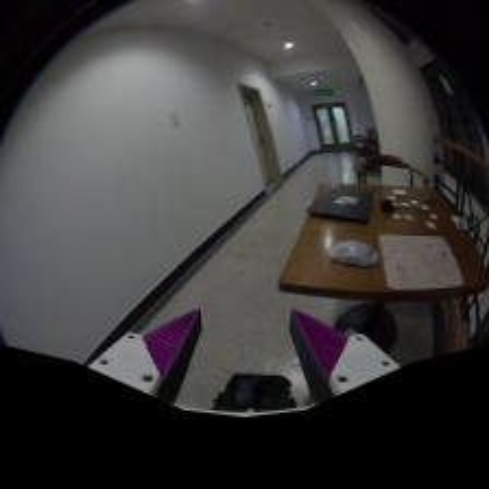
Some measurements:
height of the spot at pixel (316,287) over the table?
0.0 inches
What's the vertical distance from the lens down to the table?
11.5 inches
